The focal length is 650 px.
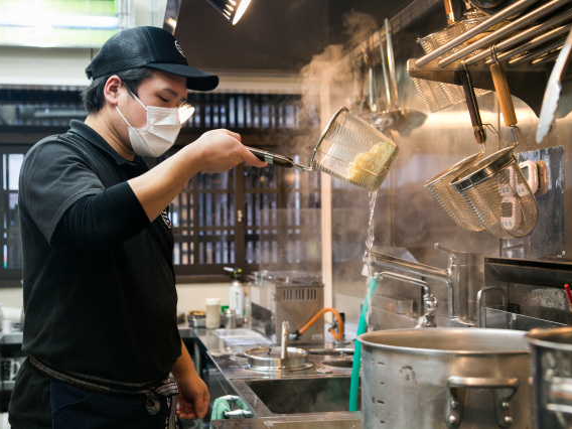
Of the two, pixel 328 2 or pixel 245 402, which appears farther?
pixel 328 2

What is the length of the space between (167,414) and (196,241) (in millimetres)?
3501

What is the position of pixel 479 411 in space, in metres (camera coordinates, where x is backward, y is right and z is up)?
(-0.86, 0.26, -0.26)

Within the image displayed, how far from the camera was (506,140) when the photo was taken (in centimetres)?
215

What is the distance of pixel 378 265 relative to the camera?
2743 mm

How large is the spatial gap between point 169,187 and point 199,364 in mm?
2698

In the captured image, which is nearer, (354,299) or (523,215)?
(523,215)

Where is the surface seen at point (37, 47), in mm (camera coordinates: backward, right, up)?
(-4361, -1677, 1126)

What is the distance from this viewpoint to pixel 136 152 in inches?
70.3

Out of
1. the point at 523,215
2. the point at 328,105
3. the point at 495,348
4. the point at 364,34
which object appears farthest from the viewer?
the point at 328,105

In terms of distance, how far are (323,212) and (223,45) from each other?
1.87 meters

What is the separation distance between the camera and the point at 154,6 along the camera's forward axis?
426cm

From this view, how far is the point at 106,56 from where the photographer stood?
1698 millimetres

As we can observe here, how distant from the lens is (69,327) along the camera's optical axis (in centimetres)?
147

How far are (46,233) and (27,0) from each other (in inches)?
136

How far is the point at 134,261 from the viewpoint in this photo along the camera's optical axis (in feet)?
5.15

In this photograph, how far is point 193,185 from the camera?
515 centimetres

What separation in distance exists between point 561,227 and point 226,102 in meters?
3.74

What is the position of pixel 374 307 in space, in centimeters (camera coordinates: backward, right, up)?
(-335, 46, -48)

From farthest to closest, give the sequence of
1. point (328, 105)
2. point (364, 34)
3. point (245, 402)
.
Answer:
point (328, 105) > point (364, 34) > point (245, 402)

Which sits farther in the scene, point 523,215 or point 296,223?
point 296,223

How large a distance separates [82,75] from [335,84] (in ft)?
5.74

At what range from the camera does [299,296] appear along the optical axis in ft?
11.2
